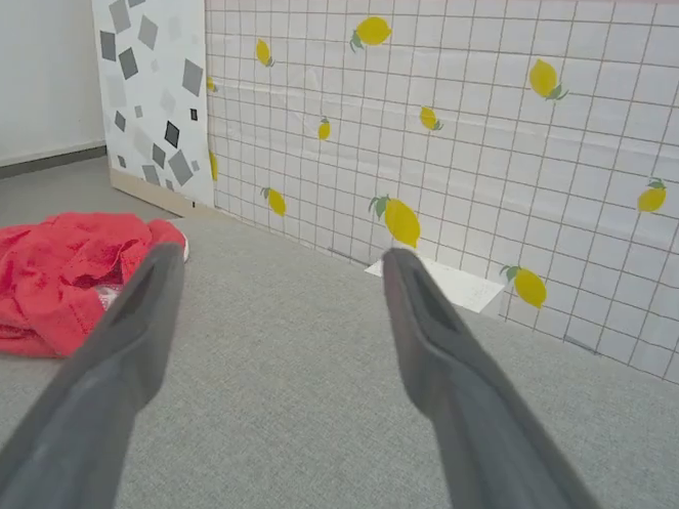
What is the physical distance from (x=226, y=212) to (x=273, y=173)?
0.739 ft

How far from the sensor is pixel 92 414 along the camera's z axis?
6.8 cm

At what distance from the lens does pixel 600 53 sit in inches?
29.32

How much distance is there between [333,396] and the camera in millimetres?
334

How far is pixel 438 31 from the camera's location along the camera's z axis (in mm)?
857

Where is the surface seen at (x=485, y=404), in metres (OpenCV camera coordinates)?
(0.020, 0.021, 0.077)

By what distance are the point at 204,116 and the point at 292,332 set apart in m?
1.014

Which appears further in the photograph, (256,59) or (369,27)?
(256,59)

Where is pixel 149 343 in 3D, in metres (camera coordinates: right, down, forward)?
(-0.032, 0.015, 0.083)

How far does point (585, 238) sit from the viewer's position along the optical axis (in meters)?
0.844

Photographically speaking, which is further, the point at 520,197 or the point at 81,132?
the point at 81,132

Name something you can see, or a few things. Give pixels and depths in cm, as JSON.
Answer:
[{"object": "tiled wall panel", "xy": [533, 155], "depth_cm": 84.6}]

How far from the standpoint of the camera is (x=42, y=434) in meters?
0.061

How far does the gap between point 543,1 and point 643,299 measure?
46.7 cm

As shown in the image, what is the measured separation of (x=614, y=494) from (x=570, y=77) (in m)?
0.652

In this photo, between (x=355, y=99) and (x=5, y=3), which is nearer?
(x=355, y=99)

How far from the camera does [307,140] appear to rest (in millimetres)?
1097

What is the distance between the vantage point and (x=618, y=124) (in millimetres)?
764
